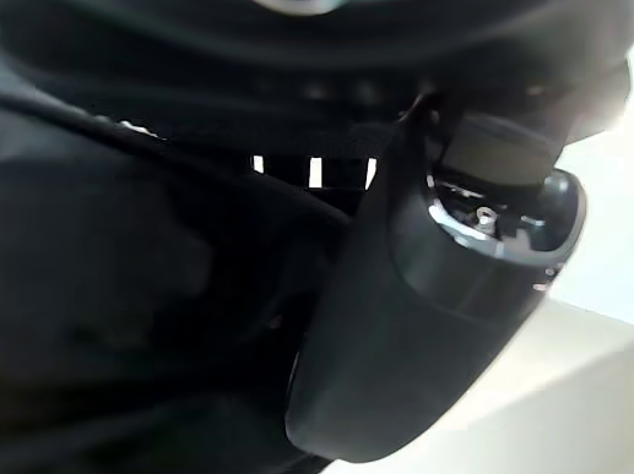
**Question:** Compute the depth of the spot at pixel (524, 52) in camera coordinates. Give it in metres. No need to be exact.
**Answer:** 0.05 m.

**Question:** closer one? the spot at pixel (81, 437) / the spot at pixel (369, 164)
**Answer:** The spot at pixel (81, 437).

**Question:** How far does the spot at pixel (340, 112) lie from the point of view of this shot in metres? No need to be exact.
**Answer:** 0.06 m.

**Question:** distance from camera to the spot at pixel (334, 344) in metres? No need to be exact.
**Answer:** 0.07 m.

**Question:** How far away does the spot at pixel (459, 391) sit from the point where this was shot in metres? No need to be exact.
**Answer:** 0.07 m.

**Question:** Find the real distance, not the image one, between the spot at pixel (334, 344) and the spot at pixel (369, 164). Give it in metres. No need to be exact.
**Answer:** 0.06 m.

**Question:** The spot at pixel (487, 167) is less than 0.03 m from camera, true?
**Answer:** No.

